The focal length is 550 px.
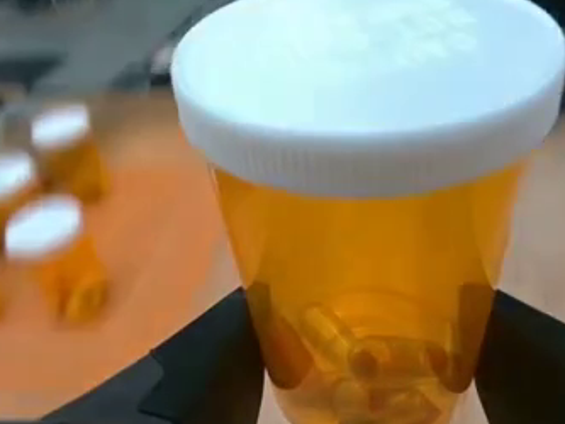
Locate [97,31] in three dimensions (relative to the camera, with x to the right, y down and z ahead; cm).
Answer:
(-112.7, -110.7, 344.2)

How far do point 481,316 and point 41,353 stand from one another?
25.5cm

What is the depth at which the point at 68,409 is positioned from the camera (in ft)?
0.21

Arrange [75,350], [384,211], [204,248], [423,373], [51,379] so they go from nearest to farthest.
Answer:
[384,211] < [423,373] < [75,350] < [51,379] < [204,248]

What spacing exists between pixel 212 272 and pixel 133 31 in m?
3.30

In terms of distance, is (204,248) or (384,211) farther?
(204,248)

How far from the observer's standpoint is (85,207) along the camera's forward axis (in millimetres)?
466

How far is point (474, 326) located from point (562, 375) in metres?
0.01

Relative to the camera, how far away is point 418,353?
0.07 metres

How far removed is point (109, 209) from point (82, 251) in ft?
0.38

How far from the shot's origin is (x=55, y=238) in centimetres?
32.5

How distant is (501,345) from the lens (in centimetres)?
8.5

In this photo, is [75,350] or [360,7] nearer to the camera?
[360,7]

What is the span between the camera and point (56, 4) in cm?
397.1

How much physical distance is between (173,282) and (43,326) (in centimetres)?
10.3

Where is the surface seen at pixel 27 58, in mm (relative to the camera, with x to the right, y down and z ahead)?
(-1451, -878, 3235)

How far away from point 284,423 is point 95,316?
15.3cm

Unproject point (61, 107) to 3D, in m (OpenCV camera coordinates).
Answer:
(-0.188, -0.089, 0.483)

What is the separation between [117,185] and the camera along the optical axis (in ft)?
1.59

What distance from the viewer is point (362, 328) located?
68mm

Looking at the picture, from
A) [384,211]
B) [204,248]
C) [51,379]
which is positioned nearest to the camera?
[384,211]

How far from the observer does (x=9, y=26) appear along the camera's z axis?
3744 millimetres
